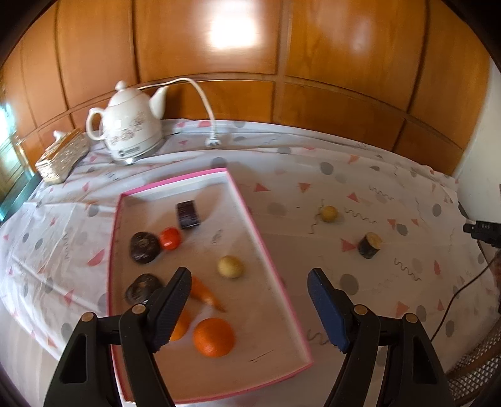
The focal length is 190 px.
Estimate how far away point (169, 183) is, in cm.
29.3
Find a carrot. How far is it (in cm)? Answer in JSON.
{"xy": [200, 293], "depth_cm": 18.9}
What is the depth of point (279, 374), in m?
0.14
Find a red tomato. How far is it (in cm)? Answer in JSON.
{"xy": [169, 236], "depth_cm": 22.4}
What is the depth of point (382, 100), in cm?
34.9
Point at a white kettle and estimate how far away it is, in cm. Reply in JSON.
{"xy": [131, 116], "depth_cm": 31.6}
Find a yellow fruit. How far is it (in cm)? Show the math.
Pixel: (230, 267)
Edges: (217, 266), (243, 266)
Apparent size = 243 - 217 = 26 px
Actual size ≈ 2.9 cm
Depth = focal length · actual size / apparent size = 190 · 2.9 / 26 = 21.2 cm
